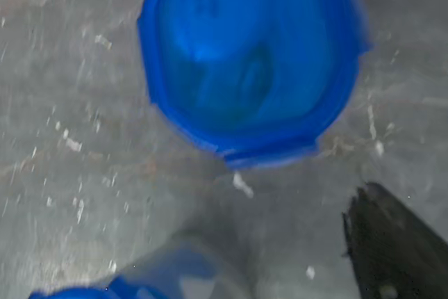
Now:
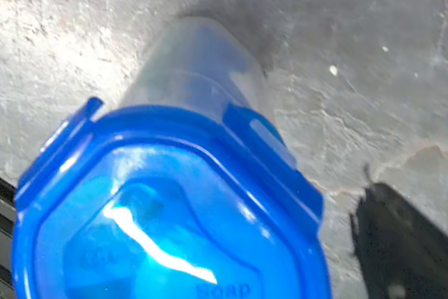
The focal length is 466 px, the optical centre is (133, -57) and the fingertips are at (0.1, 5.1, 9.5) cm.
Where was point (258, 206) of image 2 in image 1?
out of view
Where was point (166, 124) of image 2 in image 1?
[75, 294]
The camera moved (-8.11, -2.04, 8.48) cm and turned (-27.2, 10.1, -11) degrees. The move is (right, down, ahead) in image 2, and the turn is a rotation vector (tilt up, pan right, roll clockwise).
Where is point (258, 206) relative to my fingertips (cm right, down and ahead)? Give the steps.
Match in image 1: out of view, so can't triangulate
Depth ≈ 11.4 cm
Right of the camera ≈ 3.1 cm
Down from the camera ≈ 6.0 cm
From the fingertips = (right, down, depth) − fingertips = (3.1, 6.0, 11.4) − (0.1, 5.1, 9.5) = (3.0, 0.9, 1.9) cm
Would closing now pinch that exact spot? maybe
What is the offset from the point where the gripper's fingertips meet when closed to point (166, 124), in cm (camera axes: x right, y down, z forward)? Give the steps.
Match in image 1: (75, 294)
Lens distortion: small
Corrected for the turn = (75, 294) rotated by (27.2, -10.1, 11) degrees = (-30, 11)
Disparity in x = -30 − 166 = -196 px
Pixels from centre = -30 − 133 = -163 px
Depth = (focal length × move right − pixels from centre × move ahead) ÷ disparity = (466 × (-8.11) − (-163) × 8.48) ÷ (-196) = (-3779.26 − (-1382.24)) ÷ (-196) = -2397.02 ÷ (-196) = 12.2 cm
Right of the camera ≈ 0.9 cm
Down from the camera ≈ 4.4 cm
From the fingertips = (right, down, depth) − fingertips = (0.9, 4.4, 12.2) − (0.1, 5.1, 9.5) = (0.8, -0.7, 2.7) cm
Would closing now pinch that exact spot? no
